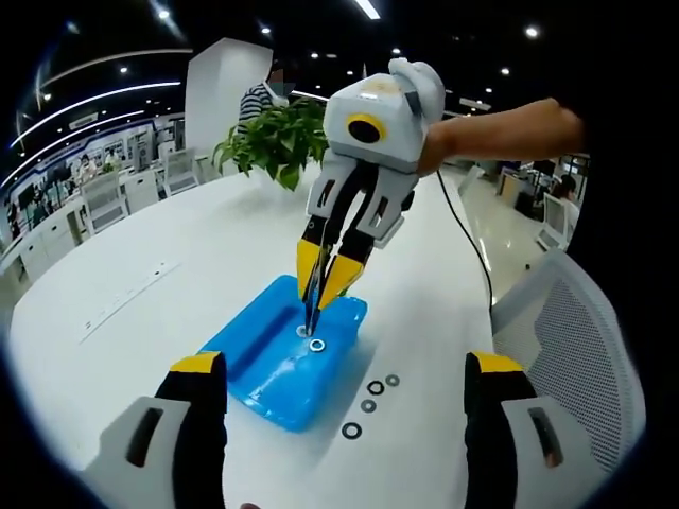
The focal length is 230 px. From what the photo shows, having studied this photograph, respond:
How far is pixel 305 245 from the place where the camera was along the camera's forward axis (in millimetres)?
177

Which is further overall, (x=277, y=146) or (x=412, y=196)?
(x=277, y=146)

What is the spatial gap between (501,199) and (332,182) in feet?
18.405

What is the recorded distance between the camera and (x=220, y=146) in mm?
545

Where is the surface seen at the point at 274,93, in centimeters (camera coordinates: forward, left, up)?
(117.7, 47.3, 109.7)

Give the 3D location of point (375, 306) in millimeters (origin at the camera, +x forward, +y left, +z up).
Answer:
(325, -46, -76)

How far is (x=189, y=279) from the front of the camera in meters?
0.337

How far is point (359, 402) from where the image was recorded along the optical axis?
0.647ft

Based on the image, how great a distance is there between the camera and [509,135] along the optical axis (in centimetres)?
17.9

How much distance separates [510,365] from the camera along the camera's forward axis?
75 millimetres

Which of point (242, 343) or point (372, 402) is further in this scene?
point (242, 343)

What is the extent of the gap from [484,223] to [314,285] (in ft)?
11.546

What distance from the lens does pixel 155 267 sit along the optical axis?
34.9cm

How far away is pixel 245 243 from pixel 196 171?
2658mm

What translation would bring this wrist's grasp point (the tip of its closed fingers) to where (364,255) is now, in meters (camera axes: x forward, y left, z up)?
(0.052, -0.012, 0.059)

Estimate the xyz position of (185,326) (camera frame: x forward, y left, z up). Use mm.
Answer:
(251, 228, -101)

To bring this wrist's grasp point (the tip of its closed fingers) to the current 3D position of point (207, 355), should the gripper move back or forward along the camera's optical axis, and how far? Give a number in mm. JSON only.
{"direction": "back", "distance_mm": 29}

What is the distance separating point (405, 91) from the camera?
11.7 centimetres

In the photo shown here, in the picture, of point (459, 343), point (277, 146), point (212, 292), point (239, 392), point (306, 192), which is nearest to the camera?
point (239, 392)

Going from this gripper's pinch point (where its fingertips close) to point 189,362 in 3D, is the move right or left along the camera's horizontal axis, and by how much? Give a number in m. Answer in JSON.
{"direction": "left", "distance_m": 0.074}

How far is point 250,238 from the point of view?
481 millimetres

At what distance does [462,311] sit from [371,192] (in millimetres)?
261

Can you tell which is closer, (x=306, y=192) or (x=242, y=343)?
(x=242, y=343)

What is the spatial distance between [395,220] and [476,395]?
13.3 centimetres

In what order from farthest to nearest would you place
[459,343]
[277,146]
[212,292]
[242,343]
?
[277,146] > [212,292] > [459,343] > [242,343]

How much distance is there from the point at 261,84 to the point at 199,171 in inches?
68.46

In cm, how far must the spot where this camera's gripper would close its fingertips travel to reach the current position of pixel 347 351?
14.5
